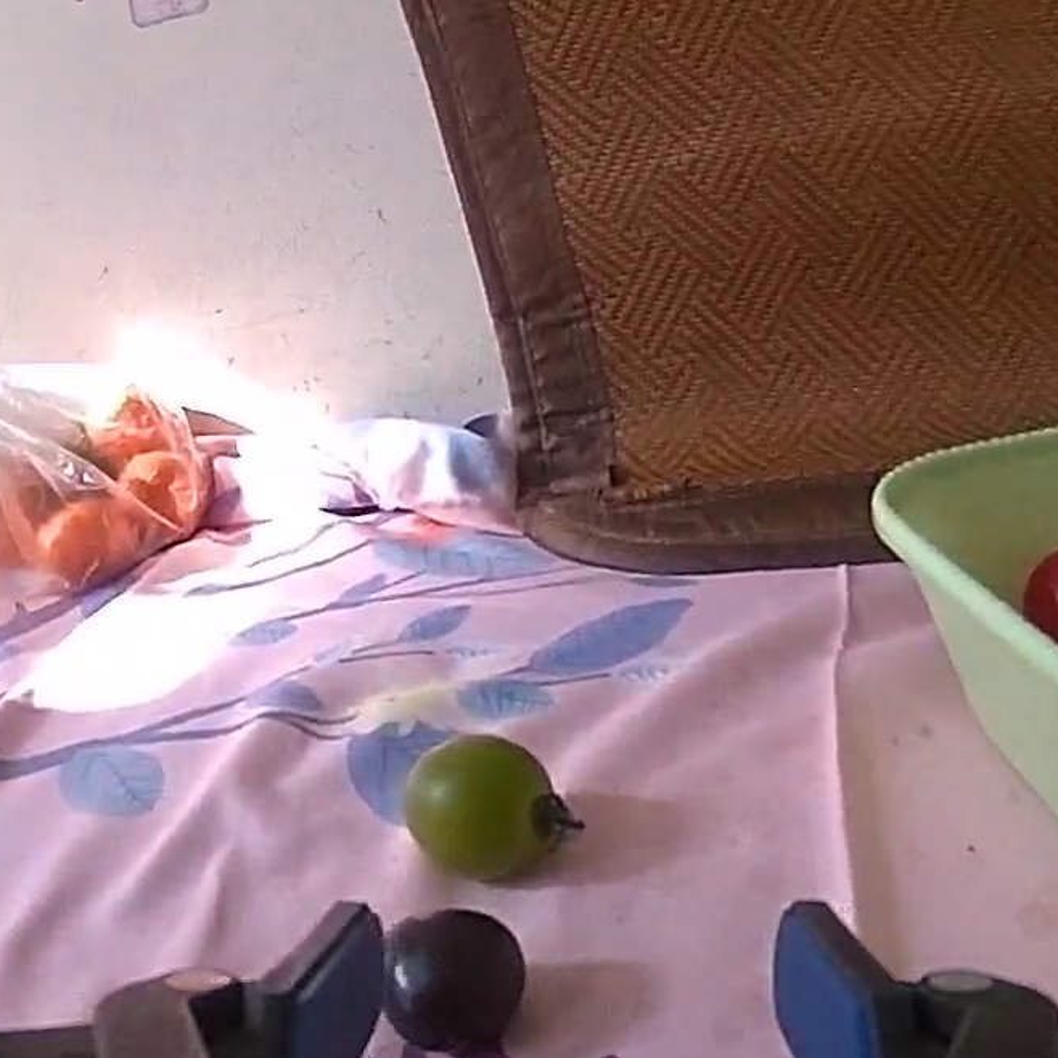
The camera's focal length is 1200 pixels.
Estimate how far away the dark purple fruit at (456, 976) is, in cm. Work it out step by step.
Actual span ~ 2.5 cm
Edge pixels: (454, 1055), (458, 909)
Span in pixels = sqrt((458 - 454)**2 + (1055 - 909)**2) = 146 px
Depth = focal length * actual span / span in pixels = 1200 * 2.5 / 146 = 20.5 cm
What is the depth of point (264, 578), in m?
0.41
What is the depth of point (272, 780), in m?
0.28
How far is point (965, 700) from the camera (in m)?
0.27
